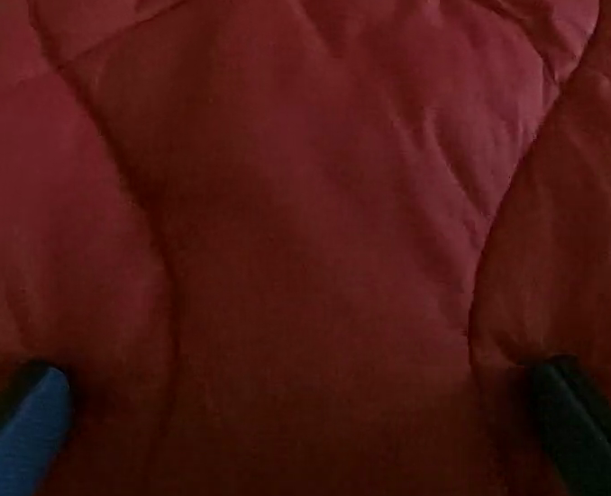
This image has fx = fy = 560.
> Quick check: how far is the red jacket at (x=339, y=146) from the spot at pixel (x=481, y=86)? Measure in m.
0.048
> How far does the camera sit from the red jacket at (x=339, y=146)? Measure in m.
0.141
> distance from camera to the spot at pixel (x=514, y=455)? Measure in m.
0.120
> Tell me the distance from the viewpoint to the spot at pixel (x=286, y=84). Measure in m.
0.147
> Q: distance between the spot at pixel (x=514, y=455) and the spot at pixel (x=286, y=84)? Measure in m.
0.112
> The spot at pixel (x=222, y=238) — depth? Measure in m.
0.135
> Tell me the distance between the camera and the spot at pixel (x=519, y=182). Measure in m.
0.144
> Need depth of the spot at pixel (x=481, y=86) from the camera. Measure in m.
0.152
